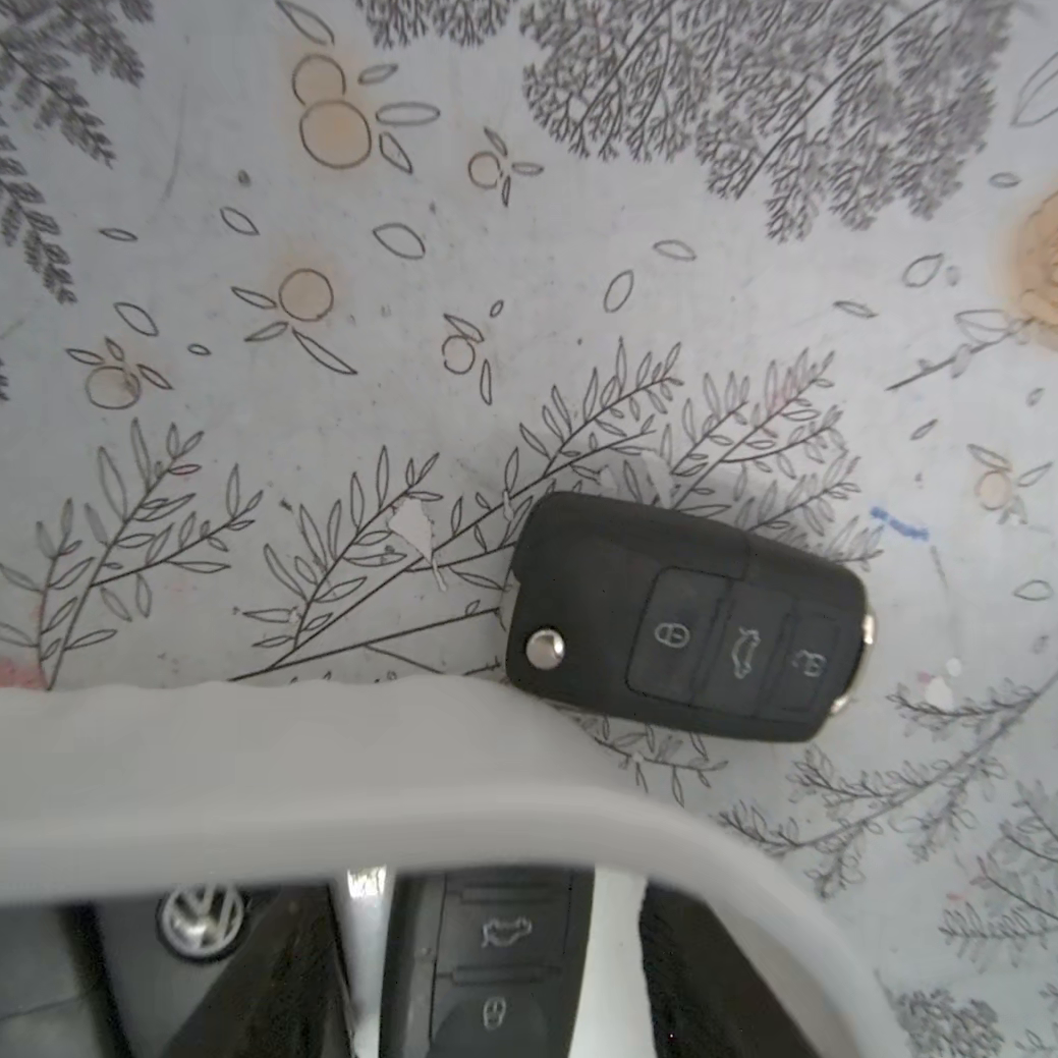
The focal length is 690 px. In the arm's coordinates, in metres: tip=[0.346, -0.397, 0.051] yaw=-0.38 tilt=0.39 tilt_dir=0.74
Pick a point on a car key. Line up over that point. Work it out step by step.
Car key: at (487, 1007)
Where the gripper would land: (445, 786)
Gap right in the picture ~ 0.004 m
Gap up in the picture ~ -0.030 m
Picture right, in the arm's axes = (cos(yaw), sin(yaw)) = (cos(-0.38), sin(-0.38)) = (0.929, -0.371)
Picture up, in the arm's axes = (-sin(yaw), cos(yaw)) = (0.371, 0.929)
Move = gap right * picture right + gap up * picture up = 0.004 * (0.929, -0.371) + (-0.030) * (0.371, 0.929) = (-0.007, -0.029) m
New position = tip + move = (0.346, -0.397) + (-0.007, -0.029) = (0.339, -0.426) m
Length of the move = sqrt((-0.007)**2 + (-0.029)**2) = 0.030 m
Lined up before the move (within 0.02 m)? 0.030 >= 0.02, so no
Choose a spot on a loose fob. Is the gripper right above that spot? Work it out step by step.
Loose fob: at (685, 620)
Where the gripper would land: (445, 786)
Gap right in the picture ~ 0.038 m
Gap up in the picture ~ 0.032 m
Picture right, in the arm's axes = (cos(yaw), sin(yaw)) = (cos(-0.38), sin(-0.38)) = (0.929, -0.371)
Picture up, in the arm's axes = (-sin(yaw), cos(yaw)) = (0.371, 0.929)
Move = gap right * picture right + gap up * picture up = 0.038 * (0.929, -0.371) + 0.032 * (0.371, 0.929) = (0.047, 0.016) m
New position = tip + move = (0.346, -0.397) + (0.047, 0.016) = (0.393, -0.381) m
Length of the move = sqrt(0.047**2 + 0.016**2) = 0.050 m
Lined up (within 0.02 m)? 0.050 >= 0.02, so no
